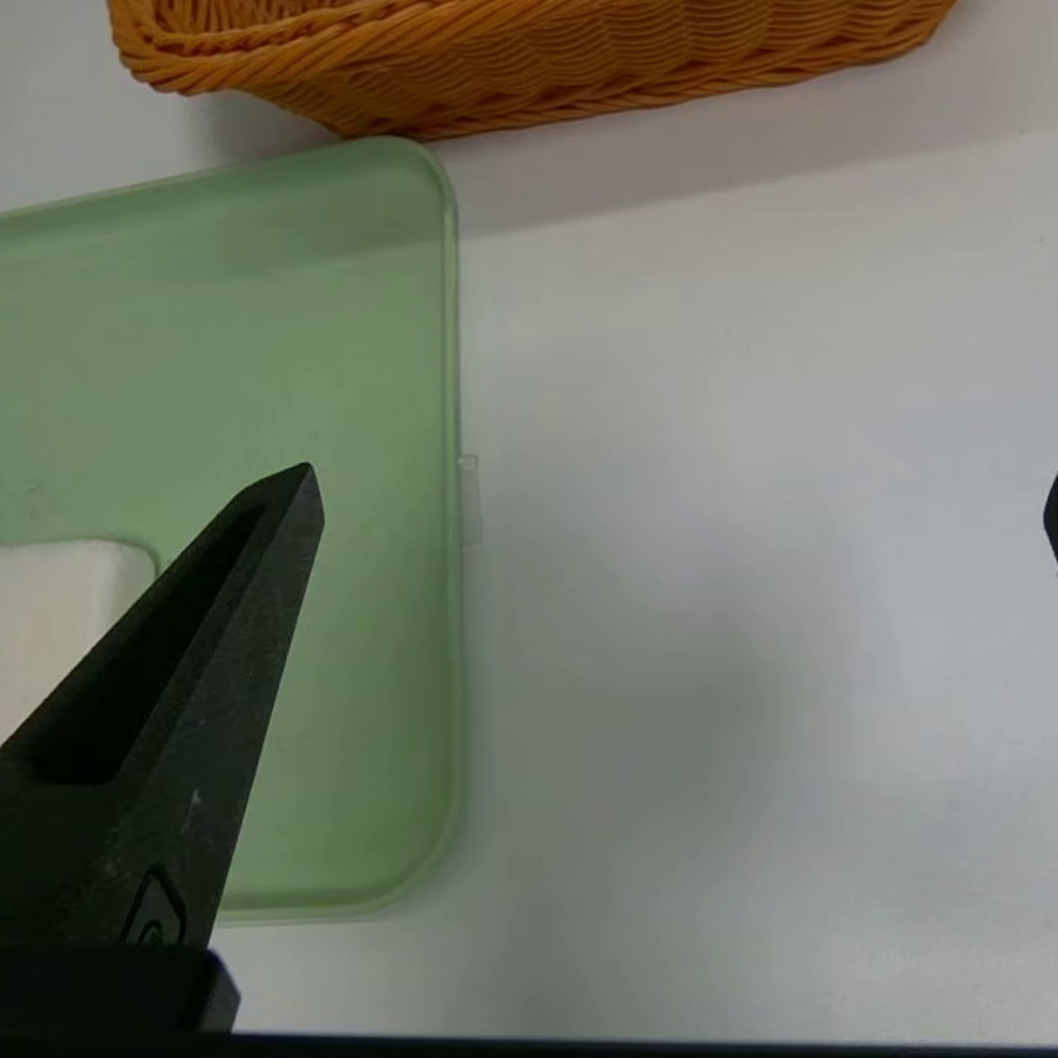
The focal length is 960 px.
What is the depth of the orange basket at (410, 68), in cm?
31.3
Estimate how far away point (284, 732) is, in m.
0.301
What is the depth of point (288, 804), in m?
0.293
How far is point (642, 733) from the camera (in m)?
0.279
